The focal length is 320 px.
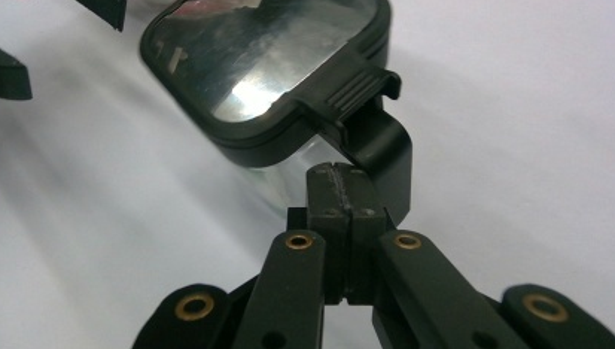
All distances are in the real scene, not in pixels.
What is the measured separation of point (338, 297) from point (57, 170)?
0.759 feet

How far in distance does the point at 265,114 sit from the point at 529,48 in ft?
0.57

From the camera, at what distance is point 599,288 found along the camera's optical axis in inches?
5.13

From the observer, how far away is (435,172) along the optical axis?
16.6 cm

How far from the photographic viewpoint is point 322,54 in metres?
0.11

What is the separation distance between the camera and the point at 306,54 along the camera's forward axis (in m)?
0.11

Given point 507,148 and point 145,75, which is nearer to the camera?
point 507,148

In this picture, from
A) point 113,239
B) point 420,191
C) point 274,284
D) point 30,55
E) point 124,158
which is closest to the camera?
point 274,284

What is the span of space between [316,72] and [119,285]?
0.16 metres

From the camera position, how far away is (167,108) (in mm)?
225

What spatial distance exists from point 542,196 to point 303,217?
0.13 m

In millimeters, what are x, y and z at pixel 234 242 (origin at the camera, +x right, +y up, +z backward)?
(-39, -36, -172)

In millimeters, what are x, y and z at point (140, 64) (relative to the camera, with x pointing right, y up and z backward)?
(-130, 85, -250)

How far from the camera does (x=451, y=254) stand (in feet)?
0.48

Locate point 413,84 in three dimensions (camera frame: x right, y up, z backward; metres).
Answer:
(0.063, 0.054, -0.192)

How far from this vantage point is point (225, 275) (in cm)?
16.5

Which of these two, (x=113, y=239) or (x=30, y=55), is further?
(x=30, y=55)

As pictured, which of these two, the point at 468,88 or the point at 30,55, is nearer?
the point at 468,88

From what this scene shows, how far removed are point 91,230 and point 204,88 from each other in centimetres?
14.0

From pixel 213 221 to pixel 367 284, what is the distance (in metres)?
0.12

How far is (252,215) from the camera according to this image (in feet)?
0.58

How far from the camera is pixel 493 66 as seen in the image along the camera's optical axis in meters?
0.18

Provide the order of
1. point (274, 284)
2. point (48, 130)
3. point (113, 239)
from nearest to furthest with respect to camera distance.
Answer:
point (274, 284), point (113, 239), point (48, 130)
